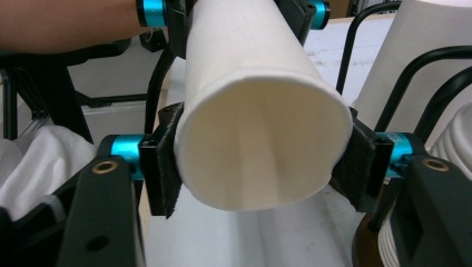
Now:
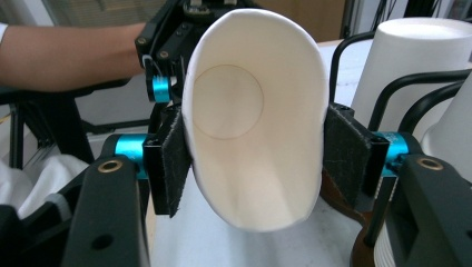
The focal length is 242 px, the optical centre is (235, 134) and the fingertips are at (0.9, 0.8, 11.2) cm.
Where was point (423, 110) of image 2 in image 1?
[457, 89]
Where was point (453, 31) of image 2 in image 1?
out of view
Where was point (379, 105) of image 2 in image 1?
[401, 82]
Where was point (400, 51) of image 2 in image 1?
[432, 20]
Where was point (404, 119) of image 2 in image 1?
[433, 98]
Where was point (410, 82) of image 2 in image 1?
[441, 57]
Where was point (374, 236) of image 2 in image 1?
[380, 222]
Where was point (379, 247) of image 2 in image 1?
[383, 234]
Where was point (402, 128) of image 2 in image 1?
[429, 109]
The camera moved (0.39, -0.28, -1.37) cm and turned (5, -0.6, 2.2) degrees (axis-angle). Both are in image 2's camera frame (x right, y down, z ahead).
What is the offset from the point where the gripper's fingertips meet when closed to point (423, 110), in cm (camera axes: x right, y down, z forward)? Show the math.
Same point in image 1: (457, 89)
Lens distortion: small
With the camera's turn undone = (457, 89) rotated by (-5, 0.6, -2.2) degrees = (457, 102)
Shift in x = 457 − 423 = 34 px
Pixels from centre = 457 − 235 = 222 px
Depth = (focal length × move right − pixels from centre × move ahead) ÷ shift = (242 × 0.39 − 222 × (-1.37)) ÷ 34 = (94.38 − (-304.14)) ÷ 34 = 398.52 ÷ 34 = 11.7 cm
Right of the camera = (x − centre x) × depth ÷ focal length = (423 − 235) × 11.7 ÷ 242 = 9.1 cm
Down from the camera = (y − centre y) × depth ÷ focal length = (110 − 134) × 11.7 ÷ 242 = -1.2 cm
Offset = (right, down, depth) − fingertips = (9.1, -1.2, 11.7) − (0.9, 0.8, 11.2) = (8.2, -2.0, 0.5) cm
Is that point where the fingertips would close? no
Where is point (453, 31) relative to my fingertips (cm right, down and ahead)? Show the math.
Same point in image 1: out of view, so can't triangulate
Depth by eye ≈ 14.4 cm
Right of the camera = (x − centre x) × depth ÷ focal length = (453 − 235) × 14.4 ÷ 242 = 13.0 cm
Down from the camera = (y − centre y) × depth ÷ focal length = (31 − 134) × 14.4 ÷ 242 = -6.1 cm
Offset = (right, down, depth) − fingertips = (13.0, -6.1, 14.4) − (0.9, 0.8, 11.2) = (12.1, -6.9, 3.2) cm
Is that point where the fingertips would close? no
